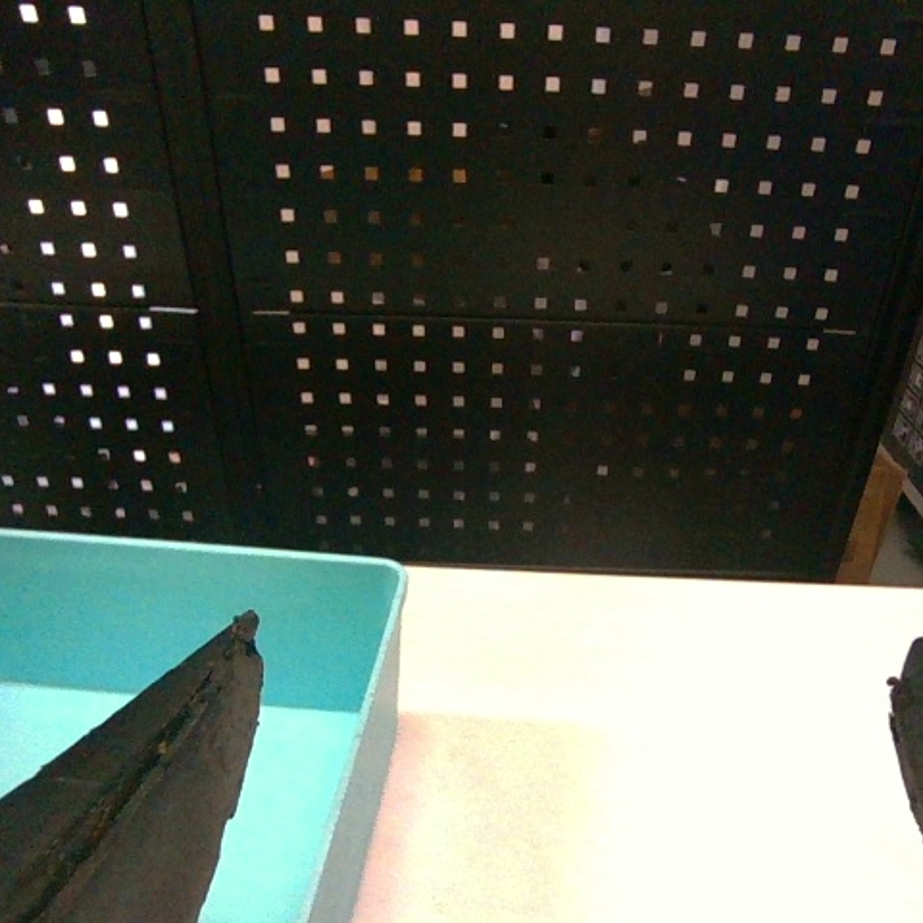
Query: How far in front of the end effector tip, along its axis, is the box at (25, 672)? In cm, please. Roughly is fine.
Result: 23
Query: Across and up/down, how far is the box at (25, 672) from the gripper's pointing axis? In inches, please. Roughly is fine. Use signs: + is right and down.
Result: [-11, 9]
